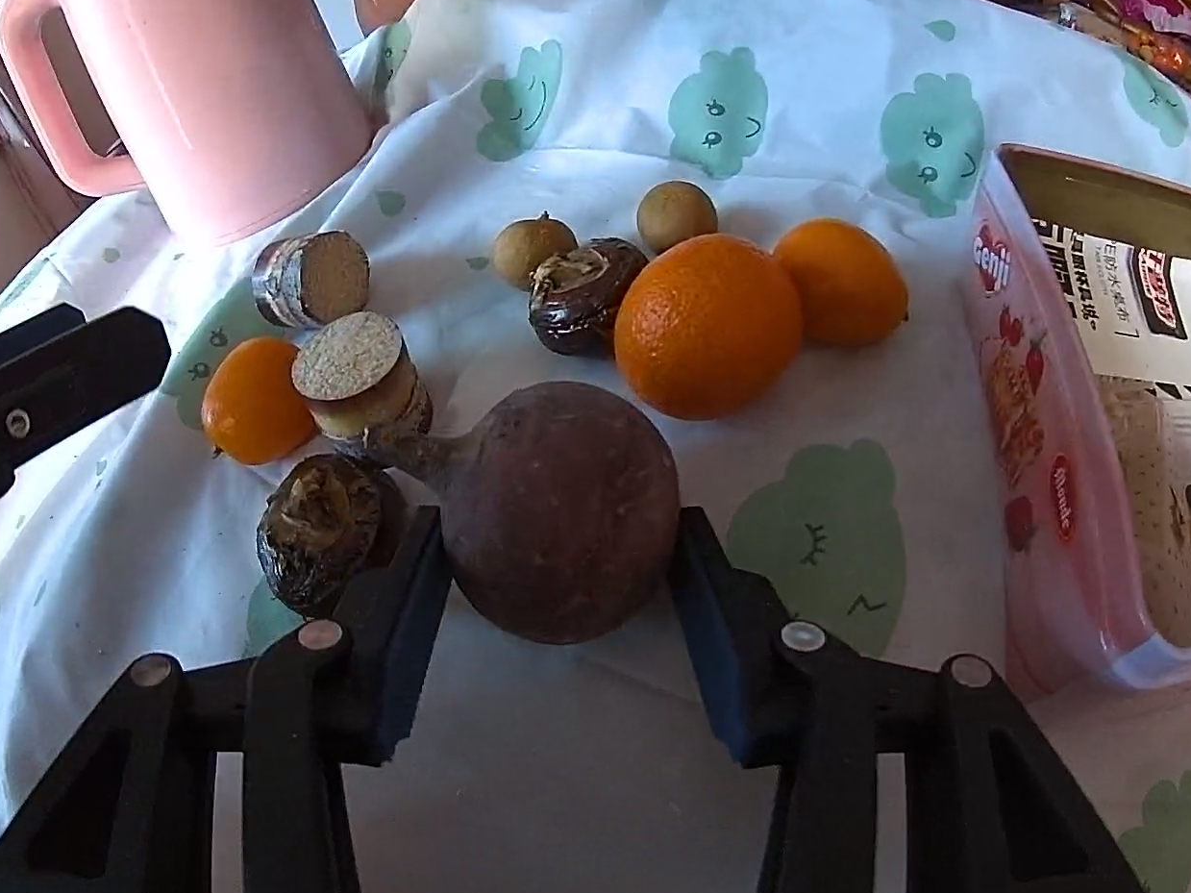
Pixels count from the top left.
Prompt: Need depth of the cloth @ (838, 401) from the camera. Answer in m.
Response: Approx. 0.14 metres.

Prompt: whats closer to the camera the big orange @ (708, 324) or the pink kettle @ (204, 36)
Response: The big orange.

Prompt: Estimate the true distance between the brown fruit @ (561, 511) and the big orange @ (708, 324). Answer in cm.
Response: Approx. 5 centimetres.

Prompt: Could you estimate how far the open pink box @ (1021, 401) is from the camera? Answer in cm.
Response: Approx. 11 centimetres.

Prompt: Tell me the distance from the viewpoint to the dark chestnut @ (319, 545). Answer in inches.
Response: Approx. 5 inches.

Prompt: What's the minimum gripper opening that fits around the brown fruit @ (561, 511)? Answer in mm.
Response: Approx. 43 millimetres.

